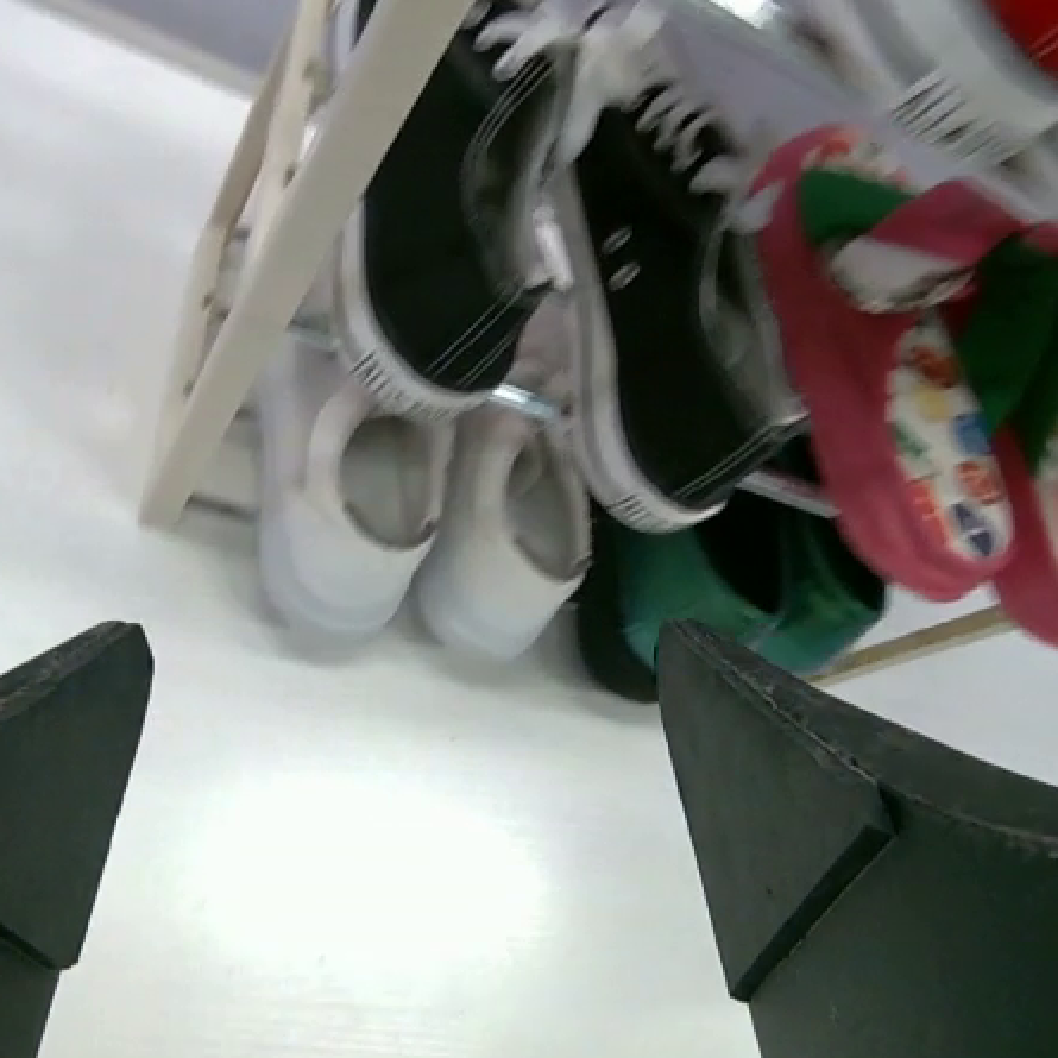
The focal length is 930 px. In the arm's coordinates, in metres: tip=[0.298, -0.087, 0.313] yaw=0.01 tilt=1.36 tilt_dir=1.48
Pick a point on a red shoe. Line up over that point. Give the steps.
Red shoe: at (897, 433)
Where the gripper would land: (113, 851)
Error right in the picture ≈ 0.259 m
Error up in the picture ≈ 0.152 m
Picture right, in the arm's axes = (cos(yaw), sin(yaw)) = (cos(0.01), sin(0.01)) = (1.000, 0.010)
Picture up, in the arm's axes = (-sin(yaw), cos(yaw)) = (-0.010, 1.000)
Move = error right × picture right + error up × picture up = 0.259 × (1.000, 0.010) + 0.152 × (-0.010, 1.000) = (0.257, 0.155) m
New position = tip + move = (0.298, -0.087) + (0.257, 0.155) = (0.555, 0.068) m
Distance to move = √(0.257² + 0.155²) = 0.300 m
Lined up before moving (within 0.02 m)? 0.300 ≥ 0.02, so no
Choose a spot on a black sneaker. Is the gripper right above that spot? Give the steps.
Black sneaker: at (443, 274)
Where the gripper would land: (113, 851)
Error right in the picture ≈ 0.039 m
Error up in the picture ≈ 0.138 m
Picture right, in the arm's axes = (cos(yaw), sin(yaw)) = (cos(0.01), sin(0.01)) = (1.000, 0.010)
Picture up, in the arm's axes = (-sin(yaw), cos(yaw)) = (-0.010, 1.000)
Move = error right × picture right + error up × picture up = 0.039 × (1.000, 0.010) + 0.138 × (-0.010, 1.000) = (0.038, 0.138) m
New position = tip + move = (0.298, -0.087) + (0.038, 0.138) = (0.336, 0.051) m
Distance to move = √(0.038² + 0.138²) = 0.143 m
Lined up (within 0.02 m)? 0.143 ≥ 0.02, so no
